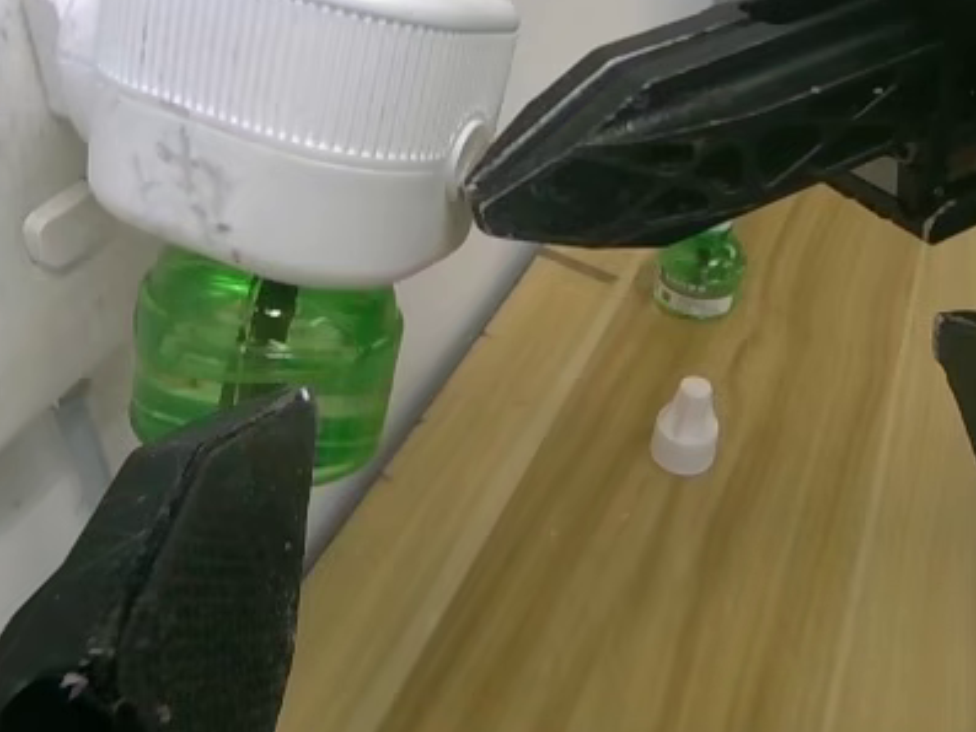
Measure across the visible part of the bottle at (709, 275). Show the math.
Physical size ≈ 5.1 cm
Edge pixels: (655, 298), (743, 261)
Size in pixels = √((743 - 655)² + (298 - 261)²) = 95 px
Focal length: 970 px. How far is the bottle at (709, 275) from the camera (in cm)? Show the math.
Depth = focal length × physical size / size in pixels = 970 × 5.1 / 95 = 52.1 cm
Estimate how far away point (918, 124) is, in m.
0.150
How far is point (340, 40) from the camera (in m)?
0.116
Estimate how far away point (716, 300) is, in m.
0.508
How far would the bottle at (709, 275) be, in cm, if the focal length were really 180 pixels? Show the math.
Depth = focal length × physical size / size in pixels = 180 × 5.1 / 95 = 9.7 cm
